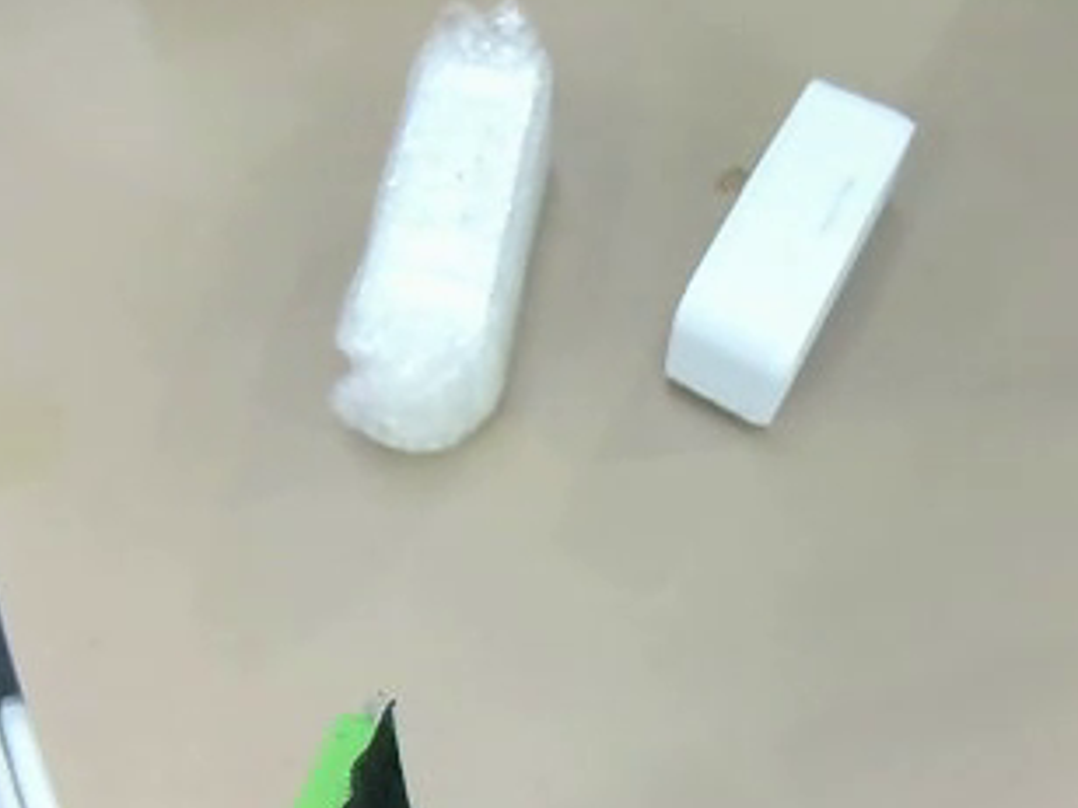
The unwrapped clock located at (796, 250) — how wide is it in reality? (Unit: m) 0.050 meters or so.
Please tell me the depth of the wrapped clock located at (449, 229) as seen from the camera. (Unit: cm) Its depth is about 45.4 centimeters.
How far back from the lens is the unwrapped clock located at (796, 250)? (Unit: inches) That's 18.5 inches.
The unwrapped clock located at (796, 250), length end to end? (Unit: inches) It's about 5.4 inches long.
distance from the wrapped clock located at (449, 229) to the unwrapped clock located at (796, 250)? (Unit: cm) Straight line: 12.8 centimeters.
